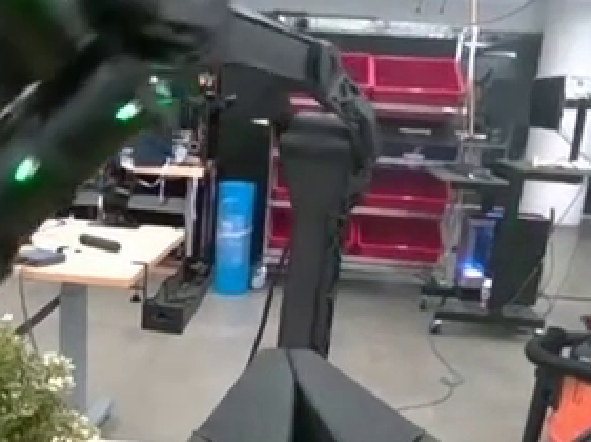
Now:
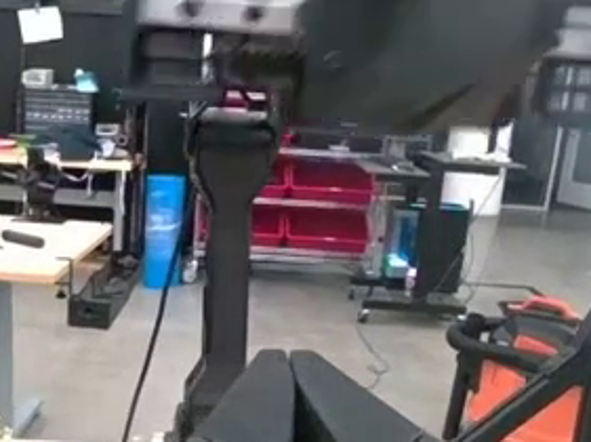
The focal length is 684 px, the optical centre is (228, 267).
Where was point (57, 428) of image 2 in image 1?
[128, 429]
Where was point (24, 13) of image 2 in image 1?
hidden
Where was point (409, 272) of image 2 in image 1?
[484, 283]
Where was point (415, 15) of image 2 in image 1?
moved
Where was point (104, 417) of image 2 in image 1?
[173, 421]
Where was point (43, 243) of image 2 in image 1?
[119, 247]
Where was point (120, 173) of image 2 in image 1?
[192, 179]
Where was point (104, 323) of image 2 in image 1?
[176, 327]
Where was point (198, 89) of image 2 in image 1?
moved
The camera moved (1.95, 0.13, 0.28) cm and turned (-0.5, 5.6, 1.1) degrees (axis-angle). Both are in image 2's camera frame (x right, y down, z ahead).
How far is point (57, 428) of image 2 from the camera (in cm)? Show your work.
Match in image 1: (128, 429)
Lens distortion: small
Corrected for the turn = (128, 429) rotated by (0.5, -5.6, -1.1) degrees = (62, 428)
Parallax in x = 62 − 57 = 5 px, too small to triangulate
Estimated depth ≈ 260.8 cm
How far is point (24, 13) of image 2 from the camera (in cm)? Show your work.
Match in image 1: hidden, so can't triangulate
Estimated depth ≈ 471.8 cm
